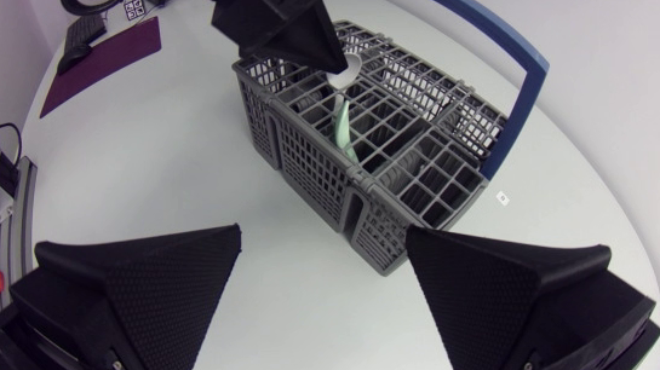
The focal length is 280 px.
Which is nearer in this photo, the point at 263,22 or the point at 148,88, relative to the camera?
the point at 263,22

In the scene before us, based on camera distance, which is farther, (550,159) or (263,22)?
(550,159)

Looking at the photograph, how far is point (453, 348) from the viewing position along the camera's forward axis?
0.223ft

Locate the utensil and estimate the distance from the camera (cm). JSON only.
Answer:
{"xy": [344, 121], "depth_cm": 15.8}

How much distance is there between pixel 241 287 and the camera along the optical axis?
9.29 inches

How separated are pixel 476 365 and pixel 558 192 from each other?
1.303ft

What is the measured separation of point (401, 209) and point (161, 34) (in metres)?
0.654

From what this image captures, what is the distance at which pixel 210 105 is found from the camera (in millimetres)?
356

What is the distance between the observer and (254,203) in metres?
0.282

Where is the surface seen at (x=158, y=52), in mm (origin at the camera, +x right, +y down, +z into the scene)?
(-357, -266, 440)

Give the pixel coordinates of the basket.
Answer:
[327,165]

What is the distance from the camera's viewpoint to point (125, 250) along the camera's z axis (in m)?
0.050

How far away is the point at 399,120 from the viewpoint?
0.648 ft

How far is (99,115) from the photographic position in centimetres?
34.3

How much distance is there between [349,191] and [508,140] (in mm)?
112

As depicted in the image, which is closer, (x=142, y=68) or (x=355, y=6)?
(x=142, y=68)

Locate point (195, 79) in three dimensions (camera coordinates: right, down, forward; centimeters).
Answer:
(-22.1, -17.0, 39.0)

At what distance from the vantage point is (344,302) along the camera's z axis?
235mm

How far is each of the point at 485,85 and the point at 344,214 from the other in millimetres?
395
